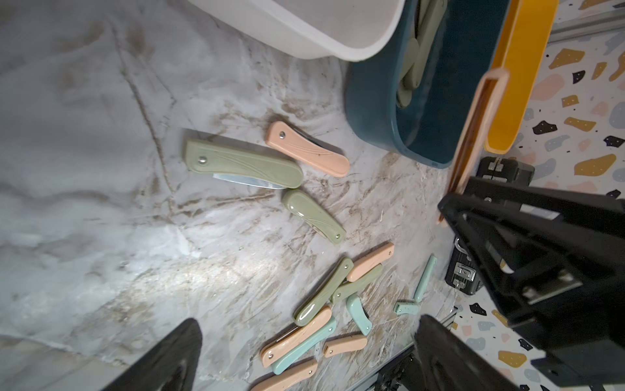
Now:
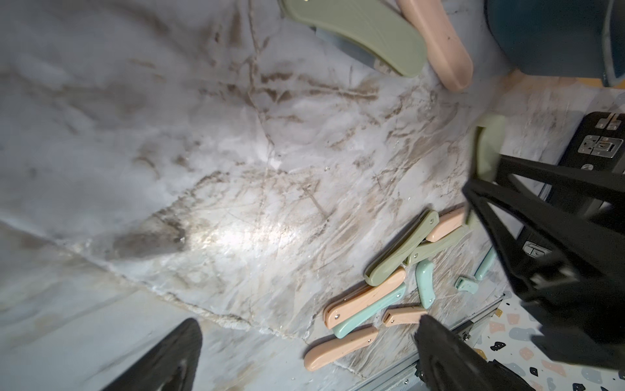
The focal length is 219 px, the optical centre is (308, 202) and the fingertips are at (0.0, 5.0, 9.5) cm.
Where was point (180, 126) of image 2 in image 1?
[119, 247]
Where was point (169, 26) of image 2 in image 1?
[109, 195]
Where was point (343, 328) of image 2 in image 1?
[279, 365]
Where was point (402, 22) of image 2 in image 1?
[275, 161]
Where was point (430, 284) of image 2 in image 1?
[363, 314]
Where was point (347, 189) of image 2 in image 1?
[262, 258]
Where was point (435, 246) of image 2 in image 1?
[356, 284]
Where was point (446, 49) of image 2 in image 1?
[319, 161]
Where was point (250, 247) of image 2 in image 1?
[182, 315]
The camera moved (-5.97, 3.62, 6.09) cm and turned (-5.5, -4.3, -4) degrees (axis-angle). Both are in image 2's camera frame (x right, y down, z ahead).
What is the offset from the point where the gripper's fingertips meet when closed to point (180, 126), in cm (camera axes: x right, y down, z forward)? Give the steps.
In image 1: (119, 247)
Lens distortion: small, but non-square pixels can throw off triangulation
Depth ≈ 9.6 cm
Right of the camera ≈ -5.6 cm
Down from the camera ≈ -3.1 cm
Offset = (right, down, depth) − fingertips = (-5.6, -3.1, 9.6) − (0.0, 5.0, 9.5) = (-5.6, -8.1, 0.1) cm
Between the fingers? no
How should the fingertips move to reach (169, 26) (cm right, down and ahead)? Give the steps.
In image 1: (109, 195)
Lens distortion: small
Corrected for the turn = (109, 195) rotated by (5.5, 4.3, 4) degrees = (137, 162)
Shift in y = 162 − 26 = 136 px
Pixels from centre = 162 − 202 = -40 px
Depth = (focal length × move down − pixels from centre × move ahead) ÷ shift = (219 × 3.62 − (-40) × 6.09) ÷ 136 = (792.78 − (-243.6)) ÷ 136 = 1036.38 ÷ 136 = 7.6 cm
Right of the camera ≈ -4.8 cm
Down from the camera ≈ -5.8 cm
Offset = (right, down, depth) − fingertips = (-4.8, -5.8, 7.6) − (0.0, 5.0, 9.5) = (-4.8, -10.8, -1.9) cm
Between the fingers? no
